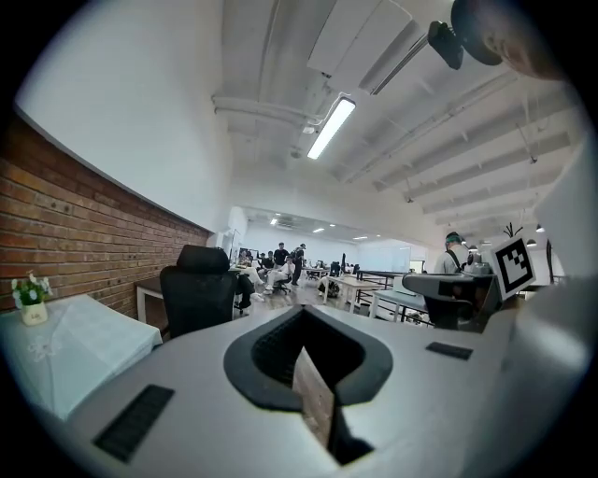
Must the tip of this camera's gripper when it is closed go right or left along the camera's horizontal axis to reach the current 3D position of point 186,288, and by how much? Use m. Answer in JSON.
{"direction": "left", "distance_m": 0.684}

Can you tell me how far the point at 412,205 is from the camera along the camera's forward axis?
4.52m

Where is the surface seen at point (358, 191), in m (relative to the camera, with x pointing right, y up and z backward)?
(1.722, 1.308, -3.757)

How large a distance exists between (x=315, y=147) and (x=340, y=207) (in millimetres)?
1907

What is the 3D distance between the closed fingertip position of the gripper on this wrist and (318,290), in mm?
5086

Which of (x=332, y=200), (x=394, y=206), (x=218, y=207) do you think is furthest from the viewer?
(x=394, y=206)

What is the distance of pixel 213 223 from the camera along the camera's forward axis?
7.755 ft

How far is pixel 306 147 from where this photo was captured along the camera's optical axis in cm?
225.1

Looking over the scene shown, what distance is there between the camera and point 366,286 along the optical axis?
8.214ft

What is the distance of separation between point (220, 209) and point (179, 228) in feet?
4.18

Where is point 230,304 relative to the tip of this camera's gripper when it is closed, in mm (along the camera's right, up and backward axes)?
(-493, -430, -784)

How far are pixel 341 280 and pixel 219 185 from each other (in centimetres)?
320.8

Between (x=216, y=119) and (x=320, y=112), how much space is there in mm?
1317

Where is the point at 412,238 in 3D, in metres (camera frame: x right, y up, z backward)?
(4.194, -0.045, -4.348)

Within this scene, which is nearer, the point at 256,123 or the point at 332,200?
the point at 256,123

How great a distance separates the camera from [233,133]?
75.69 inches

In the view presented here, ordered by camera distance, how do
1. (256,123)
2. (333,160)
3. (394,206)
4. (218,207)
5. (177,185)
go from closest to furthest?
1. (177,185)
2. (256,123)
3. (218,207)
4. (333,160)
5. (394,206)

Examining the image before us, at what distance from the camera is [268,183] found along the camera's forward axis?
303.6 cm

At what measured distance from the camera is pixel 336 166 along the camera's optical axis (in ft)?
10.35

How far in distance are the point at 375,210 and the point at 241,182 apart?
3724 millimetres

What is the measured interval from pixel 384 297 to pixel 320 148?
2440 millimetres

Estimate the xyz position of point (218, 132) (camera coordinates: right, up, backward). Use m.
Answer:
(-1.124, 1.484, -1.549)

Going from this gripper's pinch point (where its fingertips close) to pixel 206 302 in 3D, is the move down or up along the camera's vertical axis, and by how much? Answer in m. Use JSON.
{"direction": "down", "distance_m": 0.368}

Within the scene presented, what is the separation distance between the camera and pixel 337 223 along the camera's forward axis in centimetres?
346.3

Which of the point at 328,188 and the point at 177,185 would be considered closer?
the point at 177,185

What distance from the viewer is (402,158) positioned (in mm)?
2495

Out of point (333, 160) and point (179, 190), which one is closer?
point (179, 190)
